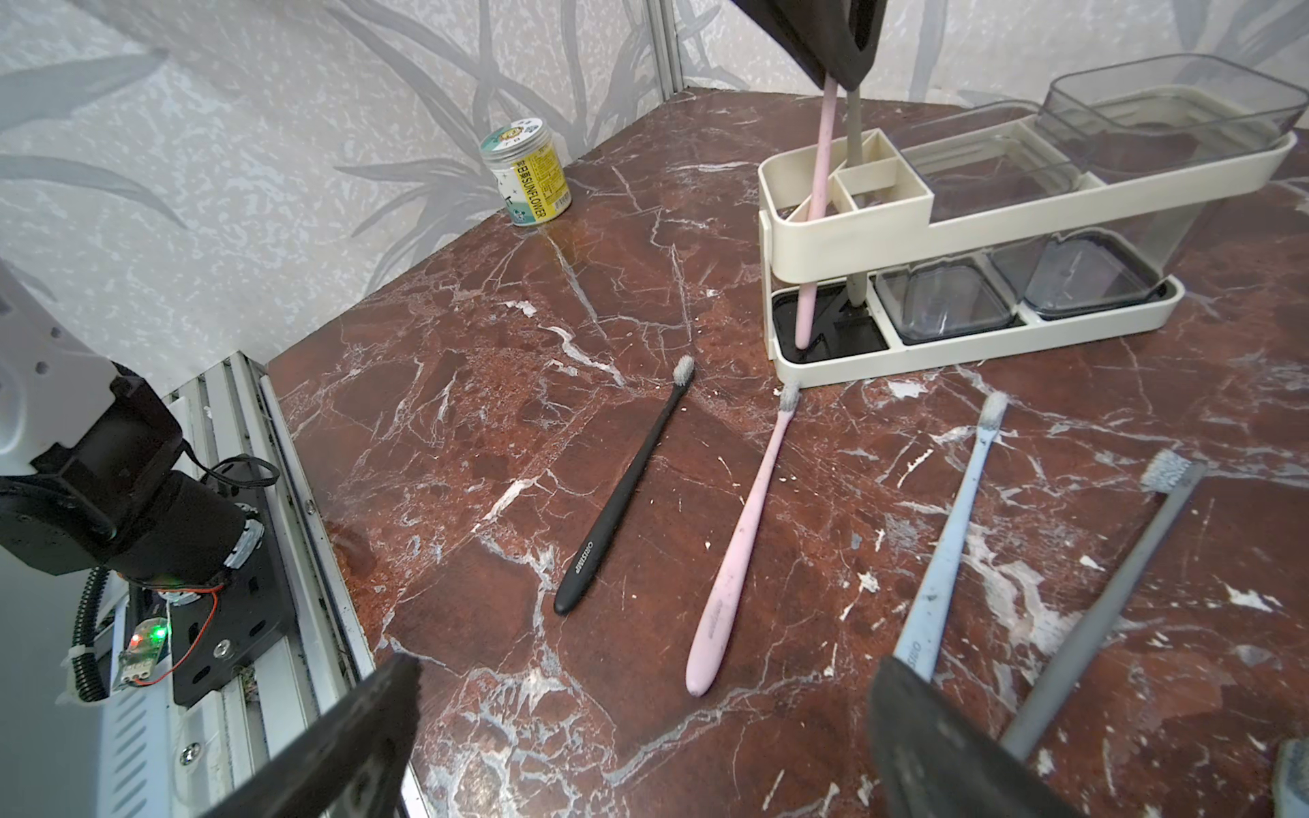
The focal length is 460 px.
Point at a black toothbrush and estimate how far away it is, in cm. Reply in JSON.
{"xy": [588, 557], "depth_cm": 26.7}
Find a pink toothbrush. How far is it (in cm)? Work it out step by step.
Pixel: (725, 598)
Edge pixels: (693, 694), (793, 385)
Size in pixels = sqrt((793 - 693)**2 + (694 - 385)**2) = 325 px
True size ~ 17.9 cm
Depth = focal length * true size / size in pixels = 460 * 17.9 / 325 = 25.3 cm
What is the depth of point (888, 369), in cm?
29.9
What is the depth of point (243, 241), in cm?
52.0
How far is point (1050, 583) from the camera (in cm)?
21.1
